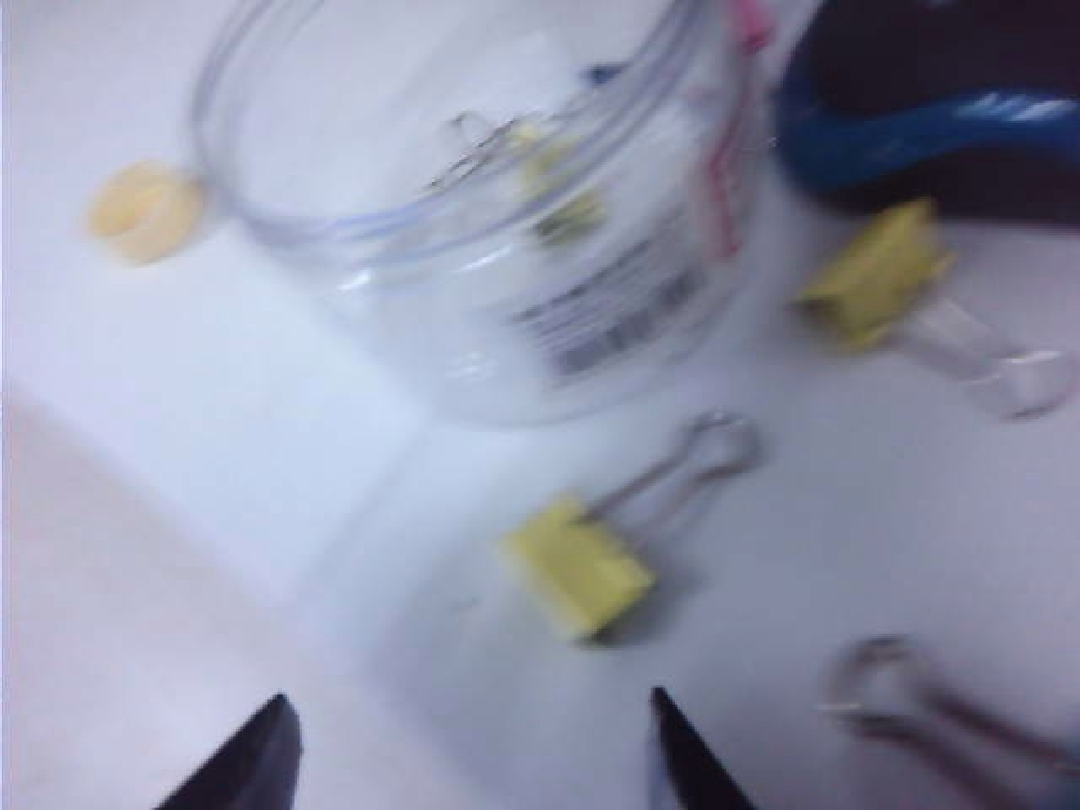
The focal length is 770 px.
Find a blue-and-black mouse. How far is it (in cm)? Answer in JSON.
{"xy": [945, 120], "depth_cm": 13.3}
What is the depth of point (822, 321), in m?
0.157
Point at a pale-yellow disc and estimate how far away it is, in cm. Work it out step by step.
Location: (142, 213)
Edges: (113, 251), (182, 173)
Size in pixels = √((182 − 113)² + (251 − 173)²) = 104 px
Real size ≈ 3.4 cm
Distance from the camera = focal length × real size ÷ size in pixels = 770 × 3.4 ÷ 104 = 25.2 cm
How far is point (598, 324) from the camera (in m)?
0.144
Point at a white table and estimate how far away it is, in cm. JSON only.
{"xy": [203, 437], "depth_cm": 20.5}
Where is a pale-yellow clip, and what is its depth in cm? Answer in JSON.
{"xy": [557, 188], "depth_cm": 12.0}
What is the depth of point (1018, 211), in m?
0.146
